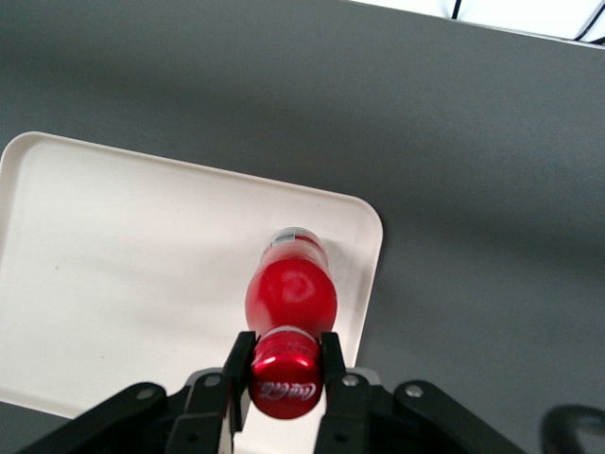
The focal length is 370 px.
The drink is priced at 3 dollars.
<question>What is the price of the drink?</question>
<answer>3 dollars</answer>
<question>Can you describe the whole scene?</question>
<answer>A black gripper is holding a red bottle with white lettering on its cap. Behind it, a pale tray with rounded corners rests on a plain dark grey surface. A bright area with dark lines shows at the top right corner.</answer>
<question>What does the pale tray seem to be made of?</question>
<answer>Smooth plastic, by the look of it</answer>
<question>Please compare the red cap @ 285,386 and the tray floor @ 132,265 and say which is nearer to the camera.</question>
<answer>The red cap.</answer>
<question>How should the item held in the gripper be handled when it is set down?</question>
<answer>Keep a gentle but steady grip and lower it slowly so it doesn't tip over or get squashed.</answer>
